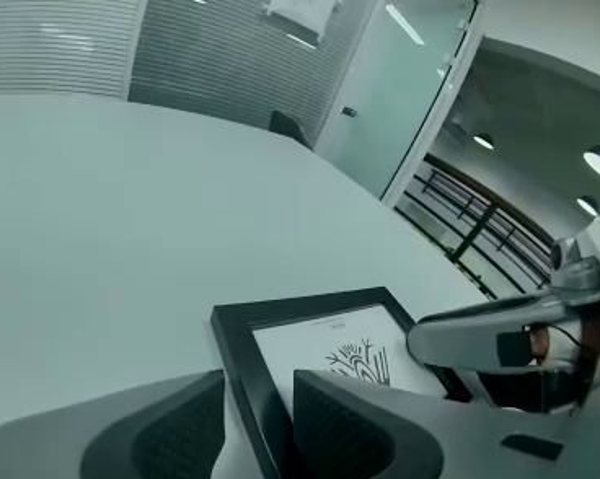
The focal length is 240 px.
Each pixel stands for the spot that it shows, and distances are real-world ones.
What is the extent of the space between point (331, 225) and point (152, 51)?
1166 millimetres

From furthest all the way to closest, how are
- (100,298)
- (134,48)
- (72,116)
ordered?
(134,48) → (72,116) → (100,298)

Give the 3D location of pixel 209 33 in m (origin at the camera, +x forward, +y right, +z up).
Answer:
(0.898, -0.370, 0.951)

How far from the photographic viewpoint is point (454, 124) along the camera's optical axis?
482.8cm

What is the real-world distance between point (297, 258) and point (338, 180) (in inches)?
14.90

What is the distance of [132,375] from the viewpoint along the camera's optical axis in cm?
9.0

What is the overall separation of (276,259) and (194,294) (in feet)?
0.283

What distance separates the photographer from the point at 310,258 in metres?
0.243

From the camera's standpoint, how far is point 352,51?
128.1 centimetres

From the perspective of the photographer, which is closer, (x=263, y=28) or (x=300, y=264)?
(x=300, y=264)

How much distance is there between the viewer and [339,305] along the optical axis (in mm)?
181

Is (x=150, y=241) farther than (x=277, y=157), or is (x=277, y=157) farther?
(x=277, y=157)

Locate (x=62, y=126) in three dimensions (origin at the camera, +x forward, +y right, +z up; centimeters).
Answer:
(27.2, -37.3, 19.6)

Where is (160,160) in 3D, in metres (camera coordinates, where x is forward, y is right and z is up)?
(0.292, -0.184, 0.110)

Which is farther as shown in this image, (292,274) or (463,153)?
(463,153)

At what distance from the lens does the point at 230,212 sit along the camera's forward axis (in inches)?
9.90

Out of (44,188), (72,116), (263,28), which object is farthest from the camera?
(263,28)

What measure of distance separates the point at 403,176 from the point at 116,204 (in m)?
2.302

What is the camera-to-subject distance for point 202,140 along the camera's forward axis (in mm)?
430

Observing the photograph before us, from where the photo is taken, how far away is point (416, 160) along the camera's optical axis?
82.29 inches

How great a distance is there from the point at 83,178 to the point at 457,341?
34.2 centimetres

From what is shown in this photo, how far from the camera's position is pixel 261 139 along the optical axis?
24.90 inches

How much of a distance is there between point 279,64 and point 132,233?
1.340 metres
